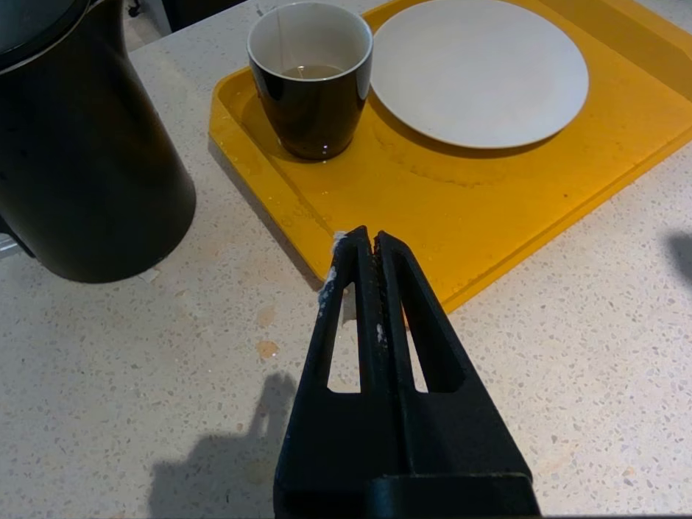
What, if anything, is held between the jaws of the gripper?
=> Nothing.
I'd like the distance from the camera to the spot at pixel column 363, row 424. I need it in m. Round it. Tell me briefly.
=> Maybe 0.08m.
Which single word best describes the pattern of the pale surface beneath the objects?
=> Speckled
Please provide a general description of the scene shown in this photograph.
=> The photograph shows a pale speckled surface with a yellow tray holding a round white plate and a dark cup containing some liquid. A black, pitcher-like container stands to the left of the tray. The dark jaws of a gripper extend into the view from the bottom.
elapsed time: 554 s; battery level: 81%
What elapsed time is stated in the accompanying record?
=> The stated elapsed time is 554 s.
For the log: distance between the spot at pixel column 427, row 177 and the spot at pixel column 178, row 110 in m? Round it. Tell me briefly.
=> Around 0.23m, point to point.
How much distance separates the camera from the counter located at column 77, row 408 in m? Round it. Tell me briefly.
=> Looks like 0.29m.
